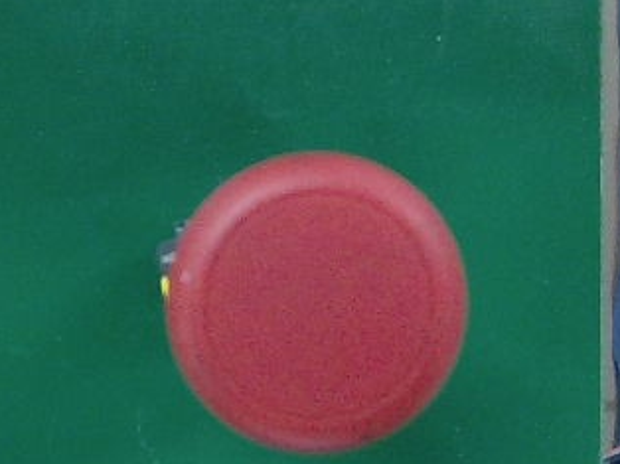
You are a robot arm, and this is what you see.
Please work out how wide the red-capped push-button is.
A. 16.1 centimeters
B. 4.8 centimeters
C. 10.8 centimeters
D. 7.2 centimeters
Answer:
B
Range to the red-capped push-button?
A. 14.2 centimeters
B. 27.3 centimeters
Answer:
A
